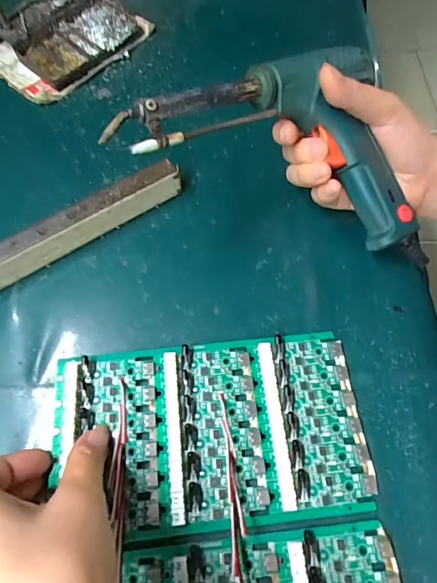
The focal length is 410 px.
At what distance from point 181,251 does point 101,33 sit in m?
0.248

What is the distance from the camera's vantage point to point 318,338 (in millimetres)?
287

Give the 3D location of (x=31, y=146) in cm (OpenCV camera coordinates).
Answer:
(-16.4, -12.7, 35.1)

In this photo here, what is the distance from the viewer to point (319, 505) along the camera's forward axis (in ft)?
0.815

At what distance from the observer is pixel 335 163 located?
273mm

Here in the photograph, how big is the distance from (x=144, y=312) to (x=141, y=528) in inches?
5.13

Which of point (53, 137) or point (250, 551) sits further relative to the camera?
point (53, 137)

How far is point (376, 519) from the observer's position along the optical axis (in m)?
0.246

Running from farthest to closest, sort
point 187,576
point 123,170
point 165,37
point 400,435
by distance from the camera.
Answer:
point 165,37 > point 123,170 > point 400,435 > point 187,576

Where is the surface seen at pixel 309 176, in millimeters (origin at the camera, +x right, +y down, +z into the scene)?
(62, -78, 274)

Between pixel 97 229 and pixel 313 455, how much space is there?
216 millimetres

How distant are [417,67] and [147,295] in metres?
1.587

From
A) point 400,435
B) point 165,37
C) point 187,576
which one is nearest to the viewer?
point 187,576

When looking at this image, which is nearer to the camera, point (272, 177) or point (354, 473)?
point (354, 473)

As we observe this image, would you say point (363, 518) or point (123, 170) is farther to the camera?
point (123, 170)

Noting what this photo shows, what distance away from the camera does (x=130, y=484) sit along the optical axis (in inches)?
9.86

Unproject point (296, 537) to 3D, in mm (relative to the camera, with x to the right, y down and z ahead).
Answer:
(43, 136, 242)

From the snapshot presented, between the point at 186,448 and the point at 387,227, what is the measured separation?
19.3 cm

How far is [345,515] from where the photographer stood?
247 millimetres

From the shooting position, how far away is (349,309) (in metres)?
0.293

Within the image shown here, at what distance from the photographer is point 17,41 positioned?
37.0cm

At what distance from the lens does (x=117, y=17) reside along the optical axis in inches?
15.39

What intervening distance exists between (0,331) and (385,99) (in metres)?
0.306
